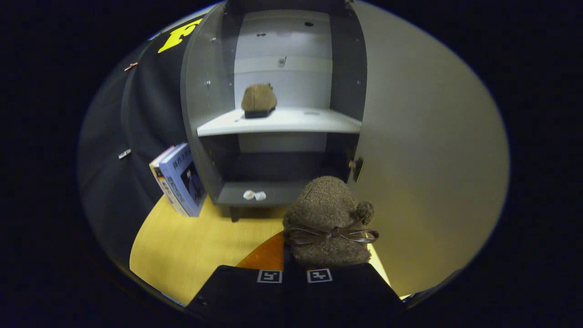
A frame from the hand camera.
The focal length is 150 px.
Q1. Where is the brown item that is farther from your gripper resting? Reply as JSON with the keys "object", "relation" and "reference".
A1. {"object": "farther brown item", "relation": "on", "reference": "white shelf of the cabinet"}

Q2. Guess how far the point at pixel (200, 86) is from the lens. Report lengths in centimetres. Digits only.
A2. 21.3

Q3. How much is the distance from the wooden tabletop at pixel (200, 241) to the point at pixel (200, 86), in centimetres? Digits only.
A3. 45.0

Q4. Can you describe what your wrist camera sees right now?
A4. I'm looking through a wide fisheye lens at a small dark cabinet with a pale shelf, standing on a light wooden surface. A brown fuzzy item with a bow is close to my gripper, and a similar brown item rests inside the cabinet. A book-like object stands to the left, in front of something black with a yellow mark.

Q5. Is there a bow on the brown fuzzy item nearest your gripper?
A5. Yes, there is.

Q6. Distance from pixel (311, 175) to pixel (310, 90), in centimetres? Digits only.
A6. 34.1

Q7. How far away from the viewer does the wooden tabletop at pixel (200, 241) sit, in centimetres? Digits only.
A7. 31.6

